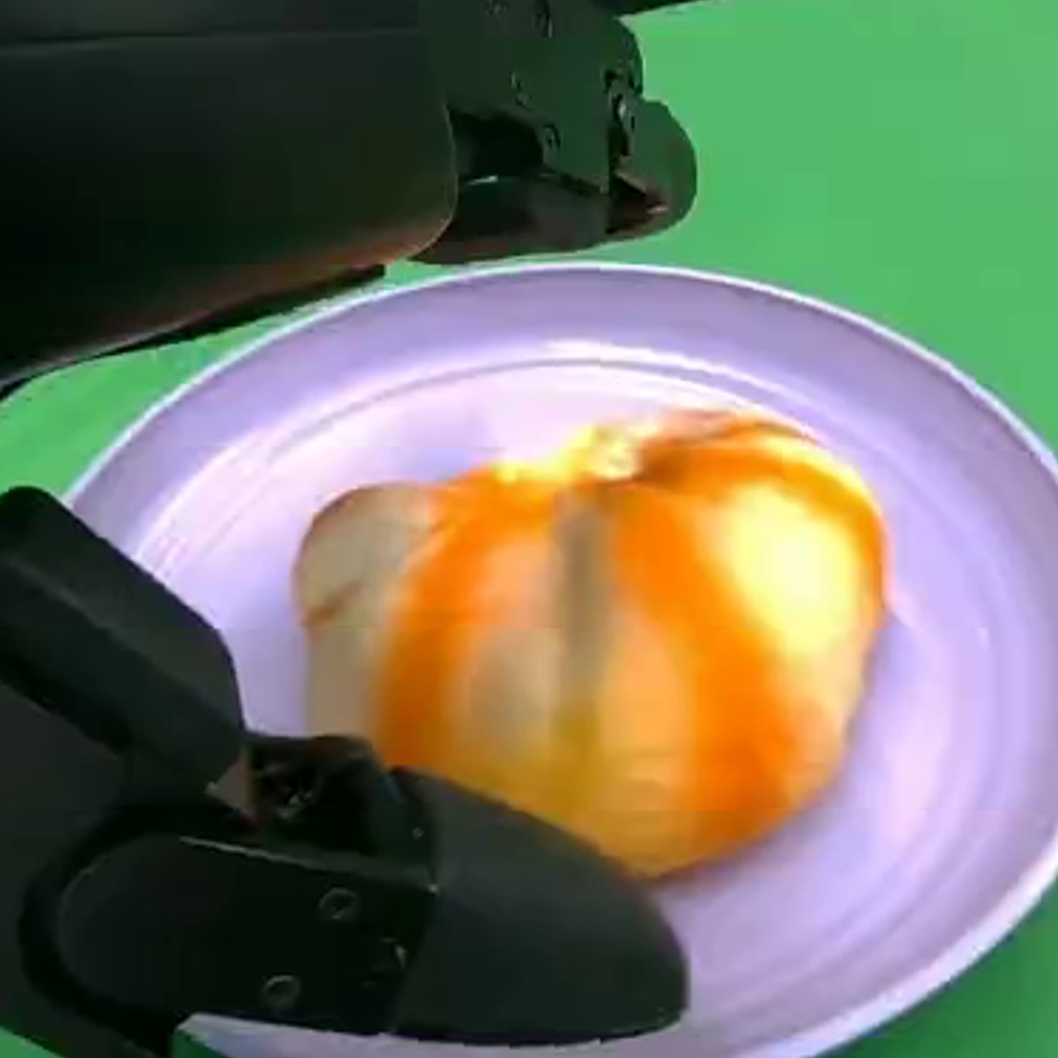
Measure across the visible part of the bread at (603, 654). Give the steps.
Physical size ≈ 9.6 cm
Edge pixels: (311, 710), (884, 602)
Apparent size = √((884 - 311)² + (710 - 602)²) = 583 px
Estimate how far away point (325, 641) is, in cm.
18.7
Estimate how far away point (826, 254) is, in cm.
32.4
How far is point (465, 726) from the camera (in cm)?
16.5
